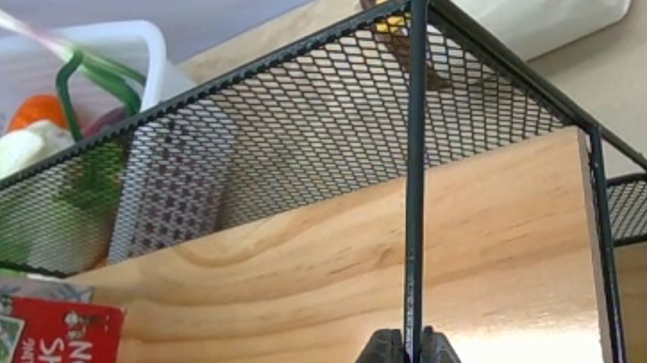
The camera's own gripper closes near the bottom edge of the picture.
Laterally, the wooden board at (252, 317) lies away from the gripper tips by 6 centimetres left.
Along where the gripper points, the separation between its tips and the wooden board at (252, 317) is 8 centimetres.
